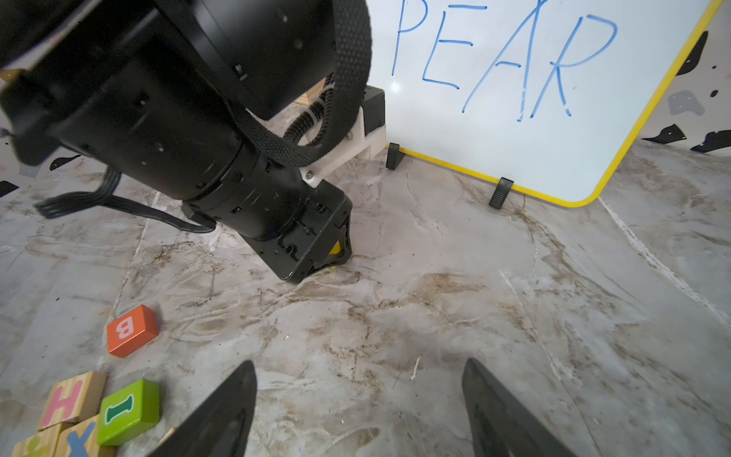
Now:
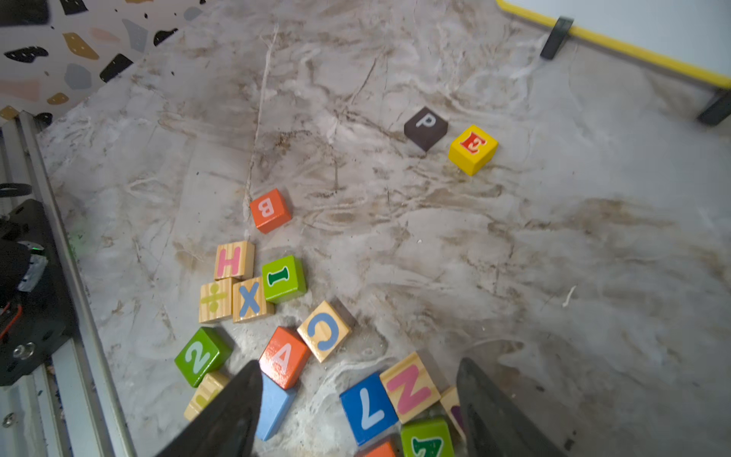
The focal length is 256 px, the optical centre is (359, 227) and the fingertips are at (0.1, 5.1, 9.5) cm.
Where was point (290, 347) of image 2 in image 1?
out of view
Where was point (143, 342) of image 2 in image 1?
out of view
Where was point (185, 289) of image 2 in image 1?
out of view
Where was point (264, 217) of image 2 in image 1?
[121, 339]
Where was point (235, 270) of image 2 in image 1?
[68, 413]
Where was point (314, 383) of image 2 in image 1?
out of view
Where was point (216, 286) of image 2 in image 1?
[37, 439]
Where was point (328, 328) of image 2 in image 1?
out of view
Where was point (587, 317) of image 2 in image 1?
[431, 386]
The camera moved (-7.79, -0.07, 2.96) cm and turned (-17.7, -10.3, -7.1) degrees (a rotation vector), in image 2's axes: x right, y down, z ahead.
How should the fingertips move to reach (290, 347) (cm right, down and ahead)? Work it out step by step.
Same point in image 1: out of view, so can't triangulate
Estimated depth ≈ 18.9 cm
Right of the camera ≈ -5.1 cm
Down from the camera ≈ 8.3 cm
Offset = (right, down, depth) - fingertips = (-5.1, 8.3, 18.9) - (0.1, 5.1, 9.5) = (-5.2, 3.2, 9.4) cm
Between the fingers? no
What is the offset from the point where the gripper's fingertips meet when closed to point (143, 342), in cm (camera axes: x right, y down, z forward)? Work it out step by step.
Same point in image 1: out of view, so can't triangulate
Estimated depth ≈ 22.7 cm
Right of the camera ≈ -19.2 cm
Down from the camera ≈ 9.6 cm
Offset = (right, down, depth) - fingertips = (-19.2, 9.6, 22.7) - (0.1, 5.1, 9.5) = (-19.3, 4.5, 13.2) cm
Between the fingers? no
